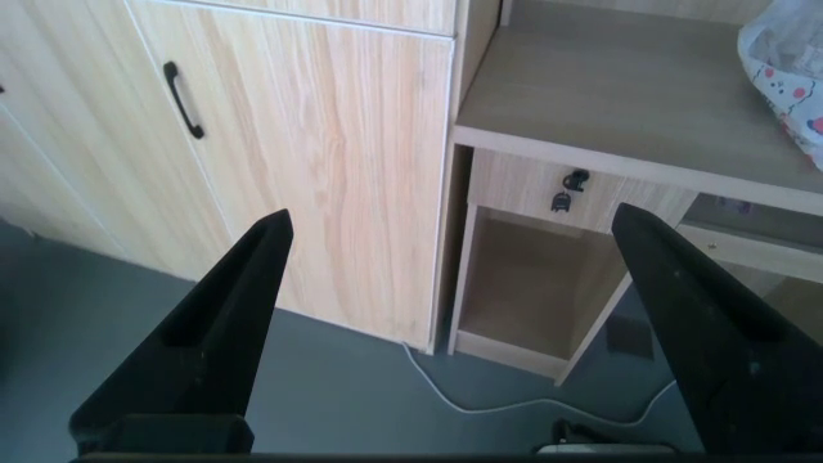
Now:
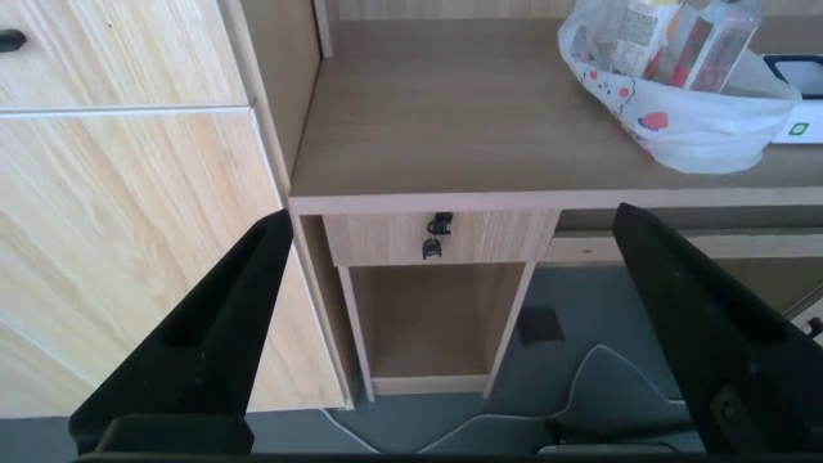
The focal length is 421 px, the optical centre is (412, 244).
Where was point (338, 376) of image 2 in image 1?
[432, 315]
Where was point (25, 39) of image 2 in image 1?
out of view
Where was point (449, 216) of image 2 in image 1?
[586, 175]
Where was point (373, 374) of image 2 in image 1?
[460, 327]
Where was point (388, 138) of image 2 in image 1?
[547, 99]
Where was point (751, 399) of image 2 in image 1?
on the gripper
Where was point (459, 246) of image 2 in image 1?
[587, 207]
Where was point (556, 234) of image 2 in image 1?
[686, 220]
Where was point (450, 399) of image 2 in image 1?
[524, 375]
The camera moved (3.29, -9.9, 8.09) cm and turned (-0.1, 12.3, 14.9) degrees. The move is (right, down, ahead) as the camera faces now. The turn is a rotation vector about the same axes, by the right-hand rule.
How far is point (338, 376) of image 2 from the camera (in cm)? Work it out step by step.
Same point in image 1: (432, 315)
Lens distortion: small
With the camera's turn undone = (432, 315) rotated by (0.1, -12.3, -14.9) degrees = (360, 319)
Shift in y = 319 - 376 = -57 px
Pixels from centre = 319 - 244 = 75 px
Depth = (focal length · move down - pixels from centre · move ahead) / shift = (421 · (-9.9) - 75 · 8.09) / (-57) = (-4167.9 - 606.75) / (-57) = -4774.65 / (-57) = 83.8 cm
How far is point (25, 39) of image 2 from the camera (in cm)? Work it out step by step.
Same point in image 1: out of view, so can't triangulate
Depth by eye ≈ 32.5 cm
